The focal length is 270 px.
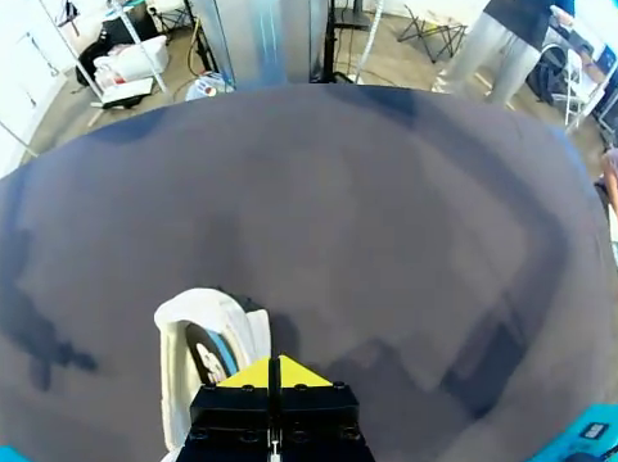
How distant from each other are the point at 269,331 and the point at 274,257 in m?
0.081

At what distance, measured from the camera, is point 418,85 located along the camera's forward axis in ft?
5.197

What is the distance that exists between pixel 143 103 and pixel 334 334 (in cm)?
195.5

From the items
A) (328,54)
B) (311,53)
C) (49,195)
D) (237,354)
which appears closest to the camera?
(237,354)

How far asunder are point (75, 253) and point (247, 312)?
0.911 ft

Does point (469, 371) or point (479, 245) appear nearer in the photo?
point (469, 371)

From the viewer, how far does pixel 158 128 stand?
37.0cm

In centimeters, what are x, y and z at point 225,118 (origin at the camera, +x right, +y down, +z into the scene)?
(-12.2, -17.4, 37.6)

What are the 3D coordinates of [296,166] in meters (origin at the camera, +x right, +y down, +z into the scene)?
(-0.015, -0.083, 0.342)

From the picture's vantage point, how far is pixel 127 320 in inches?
10.07

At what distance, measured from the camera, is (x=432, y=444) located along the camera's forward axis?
21.5cm

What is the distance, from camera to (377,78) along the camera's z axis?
1.572m

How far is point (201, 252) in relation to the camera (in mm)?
293

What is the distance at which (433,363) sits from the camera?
254mm

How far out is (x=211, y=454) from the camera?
1.98 inches

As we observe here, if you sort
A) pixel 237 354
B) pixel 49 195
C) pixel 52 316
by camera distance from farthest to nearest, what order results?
pixel 49 195
pixel 52 316
pixel 237 354

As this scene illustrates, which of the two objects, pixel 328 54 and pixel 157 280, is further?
pixel 328 54

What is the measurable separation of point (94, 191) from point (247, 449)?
1.423 feet

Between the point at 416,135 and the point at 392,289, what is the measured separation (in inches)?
9.46

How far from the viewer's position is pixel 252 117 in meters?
0.376

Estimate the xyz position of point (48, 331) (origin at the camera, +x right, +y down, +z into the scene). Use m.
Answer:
(-0.373, 0.139, 0.234)

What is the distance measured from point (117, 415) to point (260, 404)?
29.8 cm
